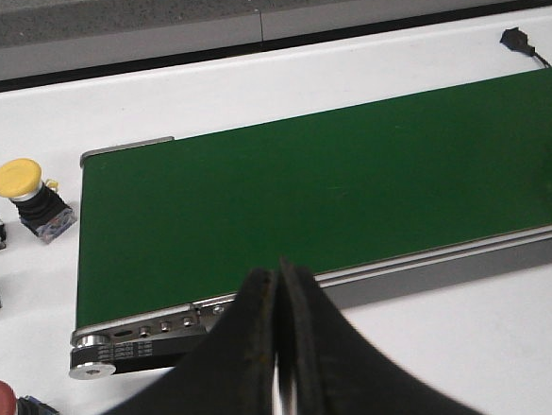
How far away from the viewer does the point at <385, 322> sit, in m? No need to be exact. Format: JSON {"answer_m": 0.37}
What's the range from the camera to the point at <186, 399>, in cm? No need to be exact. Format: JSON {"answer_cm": 6}
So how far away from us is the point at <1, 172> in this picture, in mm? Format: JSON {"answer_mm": 373}
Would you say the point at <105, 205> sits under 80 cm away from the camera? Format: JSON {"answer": true}
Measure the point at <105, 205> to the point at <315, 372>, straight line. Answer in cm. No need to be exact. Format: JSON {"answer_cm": 32}
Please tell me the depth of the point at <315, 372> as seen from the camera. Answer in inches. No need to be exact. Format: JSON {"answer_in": 3}
